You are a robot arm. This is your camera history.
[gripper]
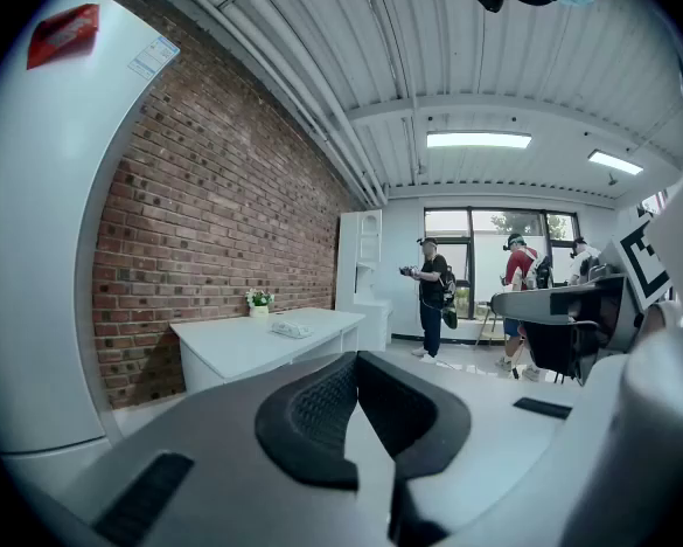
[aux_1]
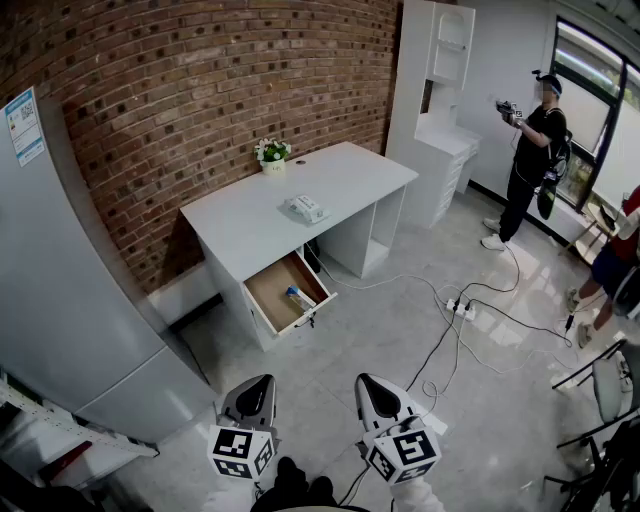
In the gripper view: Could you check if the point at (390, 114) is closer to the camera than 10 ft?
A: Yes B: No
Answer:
A
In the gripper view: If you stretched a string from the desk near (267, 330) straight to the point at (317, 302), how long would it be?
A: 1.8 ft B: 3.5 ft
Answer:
B
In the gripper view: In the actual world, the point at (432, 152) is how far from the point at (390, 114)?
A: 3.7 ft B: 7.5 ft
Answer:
A
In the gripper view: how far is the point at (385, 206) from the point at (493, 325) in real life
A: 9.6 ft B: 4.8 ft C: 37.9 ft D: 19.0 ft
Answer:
A
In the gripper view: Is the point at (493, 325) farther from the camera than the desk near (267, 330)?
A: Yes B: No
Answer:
A
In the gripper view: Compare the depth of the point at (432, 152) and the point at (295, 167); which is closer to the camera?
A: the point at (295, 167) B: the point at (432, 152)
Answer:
A
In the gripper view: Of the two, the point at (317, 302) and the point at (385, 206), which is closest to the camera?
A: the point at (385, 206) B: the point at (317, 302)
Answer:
B
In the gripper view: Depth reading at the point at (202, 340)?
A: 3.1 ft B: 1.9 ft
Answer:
B
